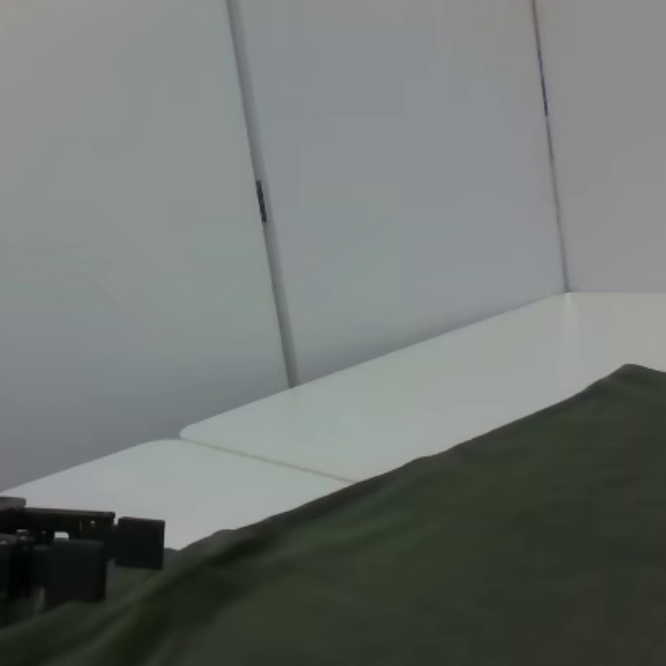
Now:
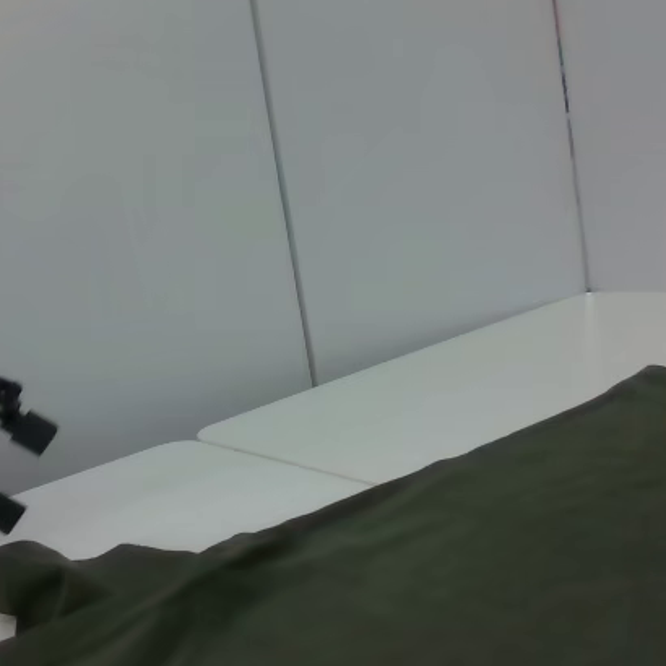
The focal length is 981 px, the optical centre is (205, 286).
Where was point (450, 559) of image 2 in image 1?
[429, 554]
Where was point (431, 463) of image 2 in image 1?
[410, 461]
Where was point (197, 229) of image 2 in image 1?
[179, 229]
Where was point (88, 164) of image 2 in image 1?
[71, 163]
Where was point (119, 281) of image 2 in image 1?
[101, 280]
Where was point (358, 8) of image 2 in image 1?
[340, 10]
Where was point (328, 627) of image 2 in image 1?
[309, 622]
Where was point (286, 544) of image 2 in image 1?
[267, 541]
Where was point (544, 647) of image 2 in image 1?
[521, 640]
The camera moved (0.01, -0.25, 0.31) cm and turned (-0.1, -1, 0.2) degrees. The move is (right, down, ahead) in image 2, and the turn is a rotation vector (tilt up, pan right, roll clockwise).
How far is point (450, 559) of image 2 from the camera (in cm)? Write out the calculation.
Same point in image 1: (429, 554)
Lens distortion: small
With the camera's turn undone = (429, 554) rotated by (0.1, 1, -0.2) degrees = (448, 552)
Parallax in y = 552 - 559 = -7 px, too small to triangulate
Depth by eye ≈ 55.9 cm
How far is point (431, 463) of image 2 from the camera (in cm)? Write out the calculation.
Same point in image 1: (410, 461)
Lens distortion: small
With the camera's turn undone = (410, 461) rotated by (0.1, 1, -0.2) degrees = (428, 459)
Parallax in y = 459 - 463 = -4 px, too small to triangulate
Depth by eye ≈ 72.3 cm
